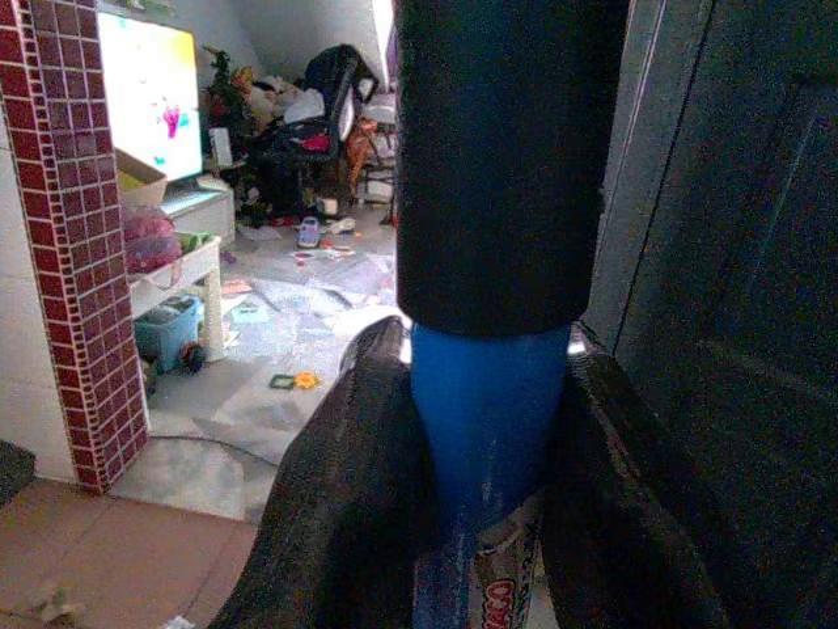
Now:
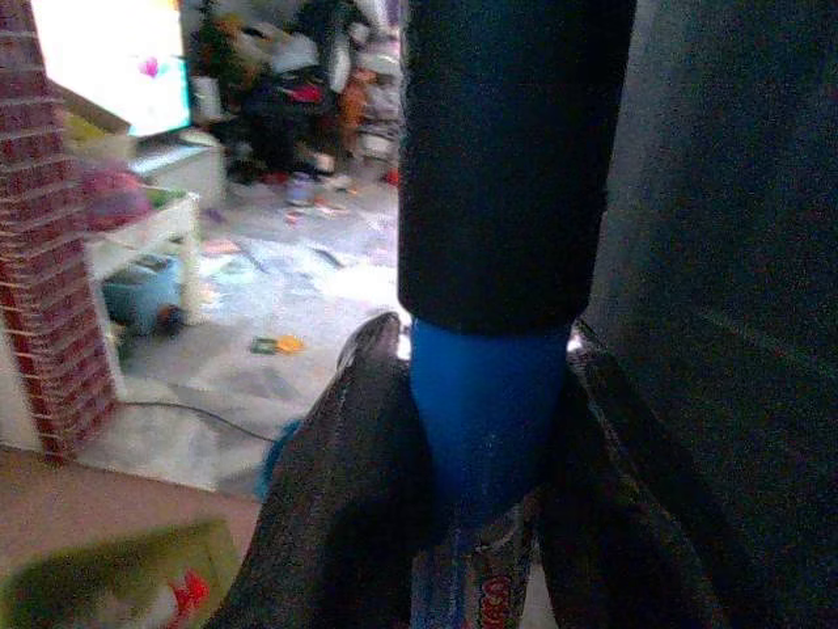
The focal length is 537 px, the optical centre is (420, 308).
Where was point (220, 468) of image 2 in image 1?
[245, 498]
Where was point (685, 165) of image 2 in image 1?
[680, 211]
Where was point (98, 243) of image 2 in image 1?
[136, 283]
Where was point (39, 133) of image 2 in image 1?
[94, 185]
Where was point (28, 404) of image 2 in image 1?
[67, 436]
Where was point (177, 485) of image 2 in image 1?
[205, 514]
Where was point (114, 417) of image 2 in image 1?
[144, 450]
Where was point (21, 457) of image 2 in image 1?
[56, 489]
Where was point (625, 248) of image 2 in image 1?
[629, 283]
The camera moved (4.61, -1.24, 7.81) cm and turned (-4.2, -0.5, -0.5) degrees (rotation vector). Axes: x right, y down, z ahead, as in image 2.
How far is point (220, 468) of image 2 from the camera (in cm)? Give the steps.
Match in image 1: (245, 498)
Lens distortion: small
With the camera's turn undone = (245, 498) rotated by (4.2, 0.5, 0.5) degrees = (253, 453)
Parallax in x = 253 − 220 = 33 px
Pixels from centre = 253 − 420 = -167 px
Depth = (focal length × move right − pixels from centre × move ahead) ÷ parallax = (537 × 4.61 − (-167) × 7.81) ÷ 33 = (2475.57 − (-1304.27)) ÷ 33 = 3779.84 ÷ 33 = 114.5 cm
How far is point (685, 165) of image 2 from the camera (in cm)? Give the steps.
Match in image 1: (680, 211)
Lens distortion: small
With the camera's turn undone = (680, 211) rotated by (4.2, 0.5, 0.5) degrees = (691, 172)
Parallax in y = 172 − 165 = 7 px, too small to triangulate
Estimated depth ≈ 64.4 cm
